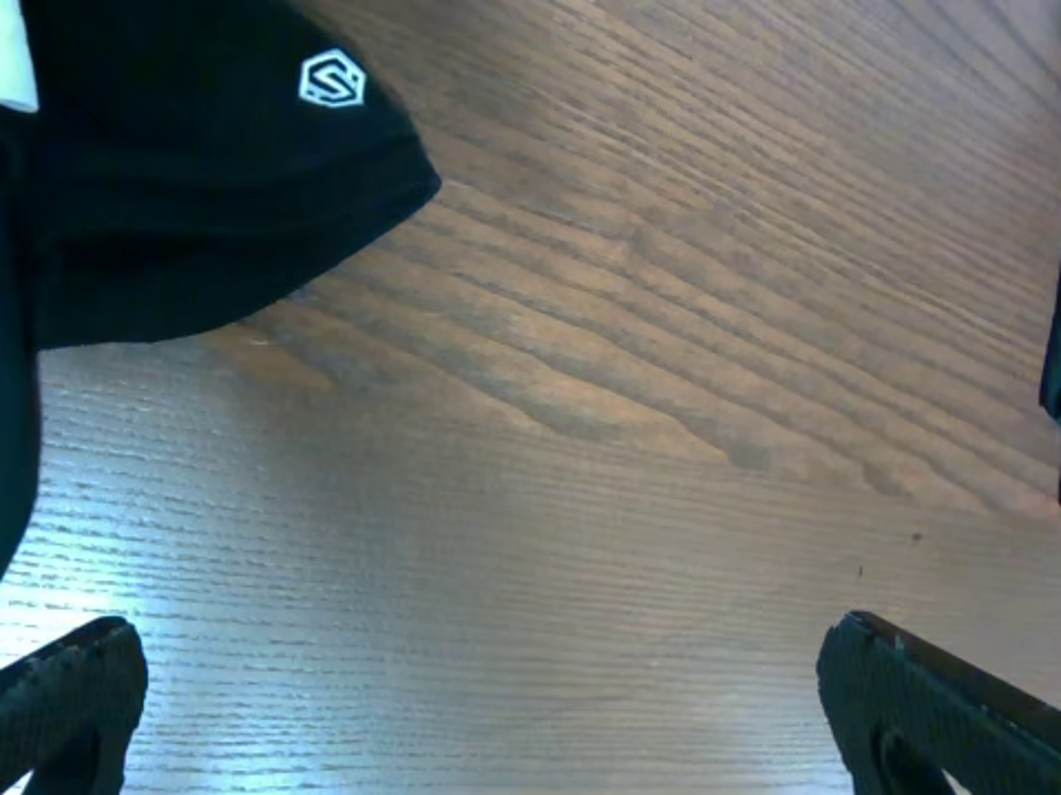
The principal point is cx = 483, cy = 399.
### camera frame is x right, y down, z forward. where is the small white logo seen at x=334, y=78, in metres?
[-0.041, -0.086, 0.193]

